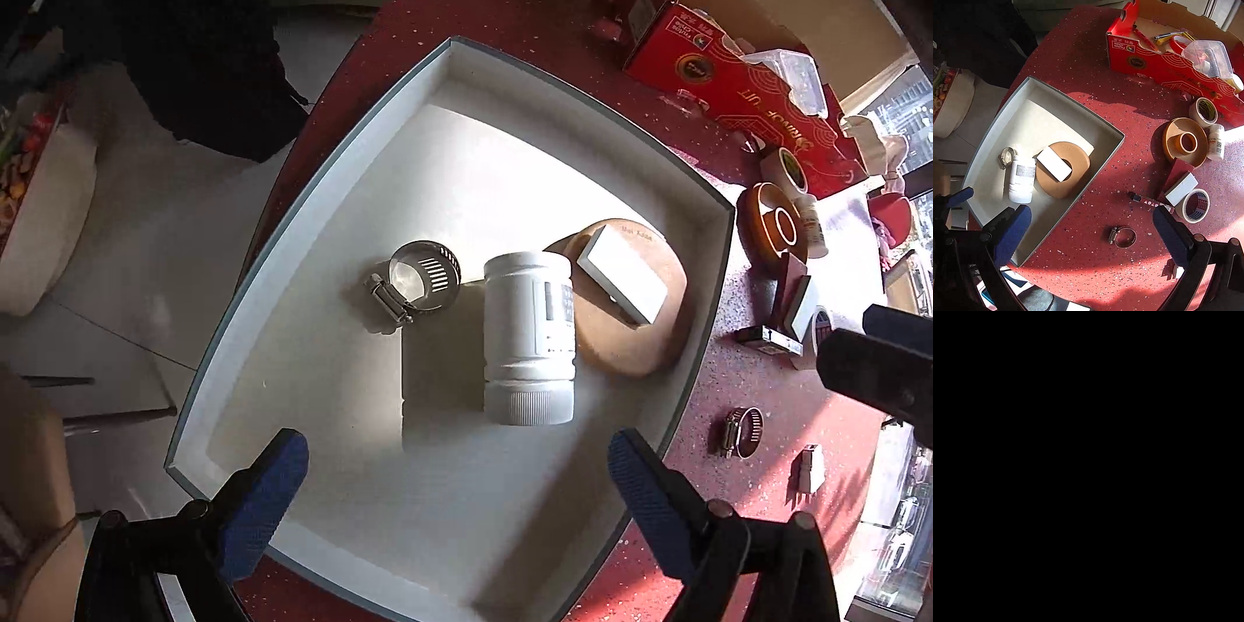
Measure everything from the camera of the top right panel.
- How far away from the viewer does the beige tape roll at (1202, 111) sit? Answer in a sentence.
- Along the camera's viewing axis, the beige tape roll at (1202, 111) is 19.6 centimetres out.
- How far away from the viewer does the surface at (1172, 155) sit? Answer in a sentence.
- Along the camera's viewing axis, the surface at (1172, 155) is 20.3 centimetres out.
- How far away from the viewer does the red carton at (1174, 65) sit? Answer in a sentence.
- Along the camera's viewing axis, the red carton at (1174, 65) is 15.5 centimetres out.
- How far away from the viewer does the small white bottle at (1216, 142) sit? Answer in a sentence.
- Along the camera's viewing axis, the small white bottle at (1216, 142) is 16.8 centimetres out.
- How far away from the viewer does the thin dark stick at (1150, 202) sit? Answer in a sentence.
- Along the camera's viewing axis, the thin dark stick at (1150, 202) is 18.0 centimetres out.
- How far away from the viewer does the orange dish at (1184, 142) sit? Answer in a sentence.
- Along the camera's viewing axis, the orange dish at (1184, 142) is 20.1 centimetres out.
- What is the true 3D distance from the beige tape roll at (1202, 111) to the orange dish at (1184, 142)? Answer in a sentence.
- In the real scene, the beige tape roll at (1202, 111) and the orange dish at (1184, 142) are separated by 7.5 centimetres, point to point.
